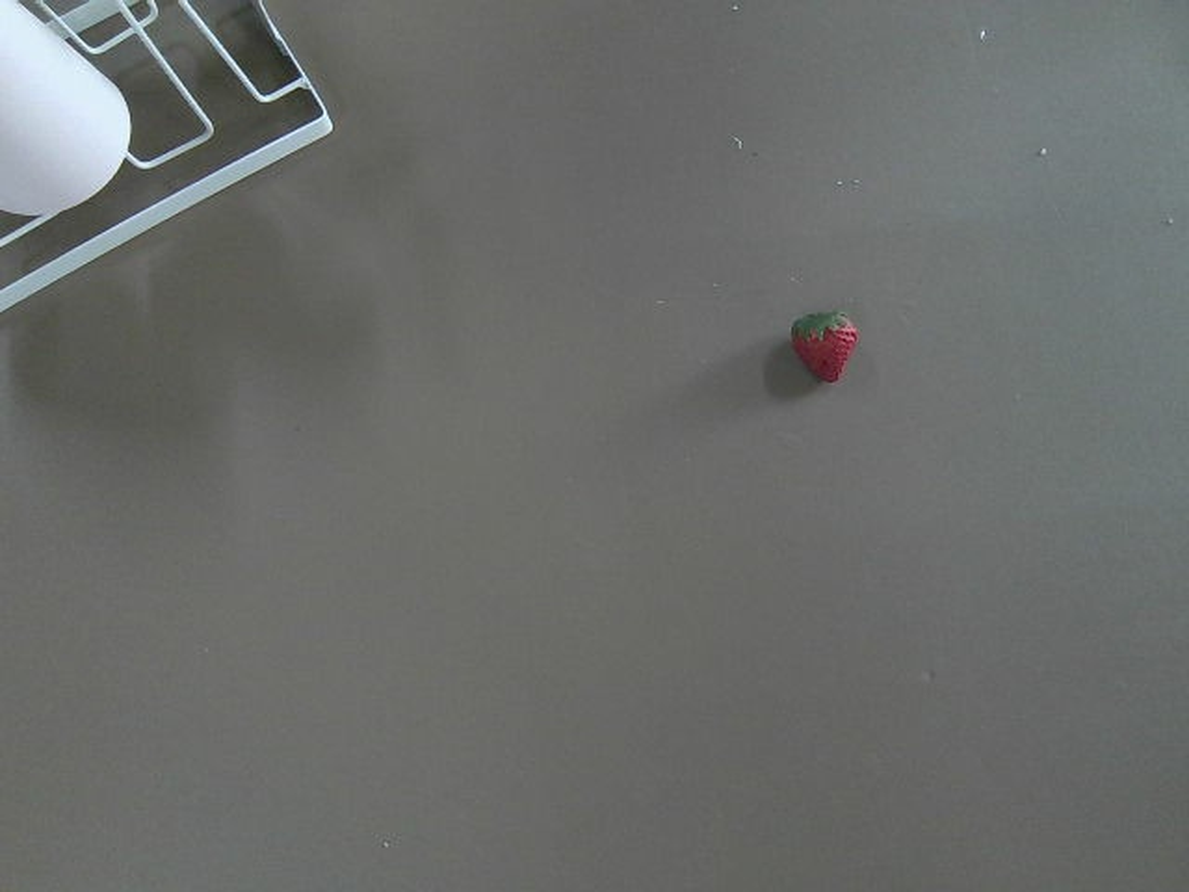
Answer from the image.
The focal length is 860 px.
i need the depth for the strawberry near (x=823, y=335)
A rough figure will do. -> ~44 centimeters
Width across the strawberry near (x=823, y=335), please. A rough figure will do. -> ~3 centimeters
